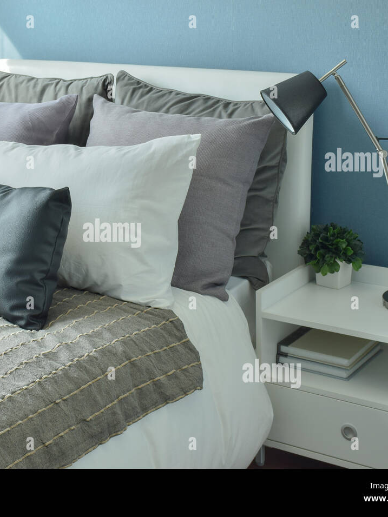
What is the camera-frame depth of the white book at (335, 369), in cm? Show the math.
Edge pixels: (278, 358), (380, 349)
Real span across the line of sight ≈ 27.8 cm
Span in the image = √((380 − 278)² + (358 − 349)²) = 102 px
Focal length ≈ 730 px
Distance from the camera = focal length × real span / span in the image = 730 × 27.8 / 102 = 199.0 cm
